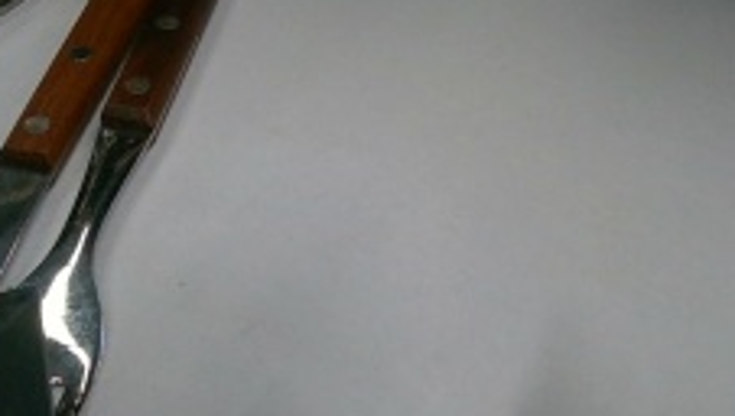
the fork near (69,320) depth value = 14 cm
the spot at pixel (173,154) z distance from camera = 17 cm
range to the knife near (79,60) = 18 cm
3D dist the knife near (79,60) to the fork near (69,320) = 7 cm
